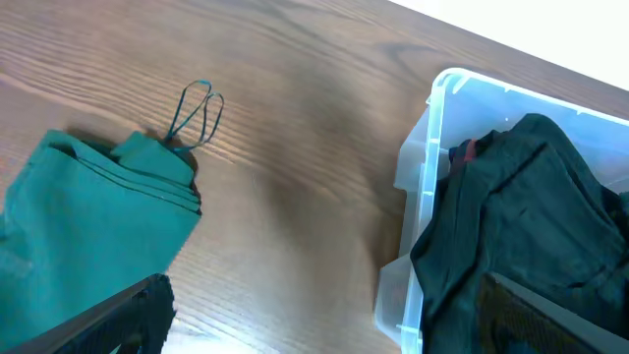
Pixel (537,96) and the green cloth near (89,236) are 47.3 centimeters apart.
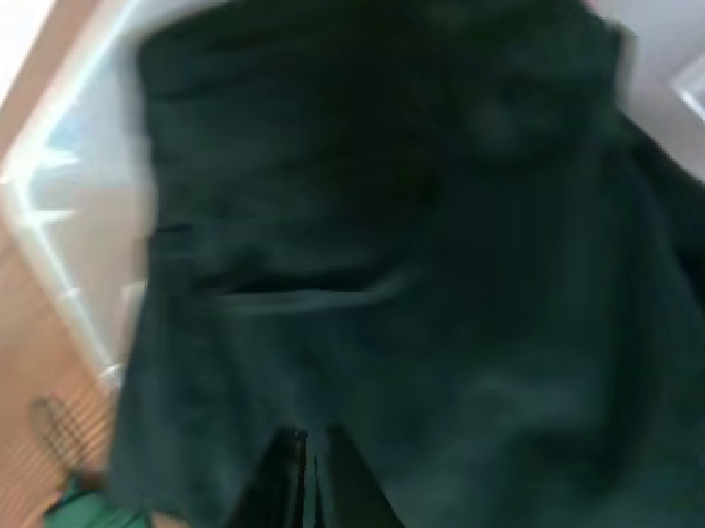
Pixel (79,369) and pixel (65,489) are 13.2 centimeters apart.
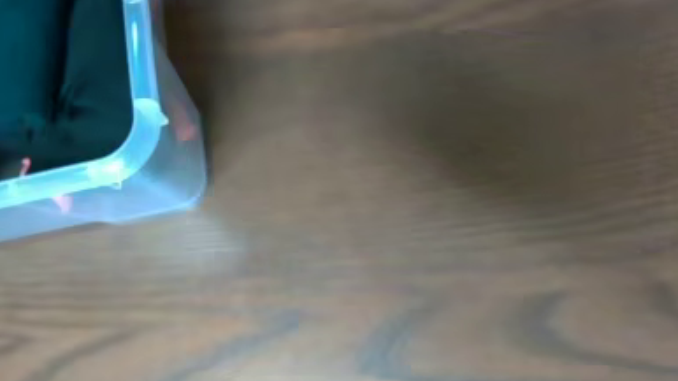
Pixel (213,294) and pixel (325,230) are 8.5 centimeters apart.
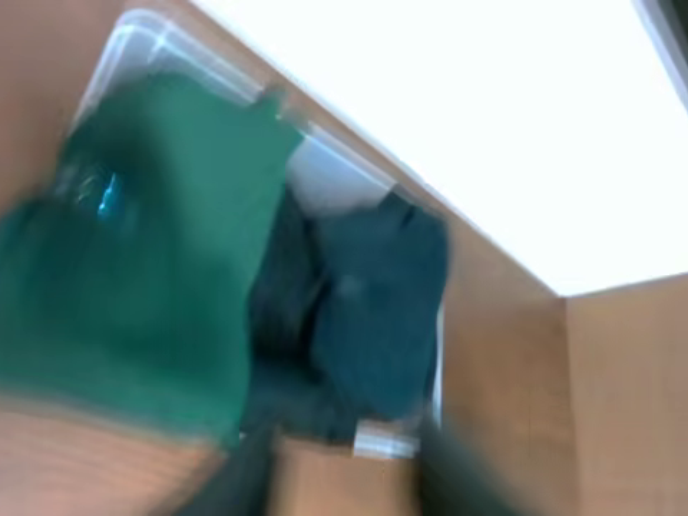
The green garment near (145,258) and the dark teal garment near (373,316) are 20.6 centimeters apart.
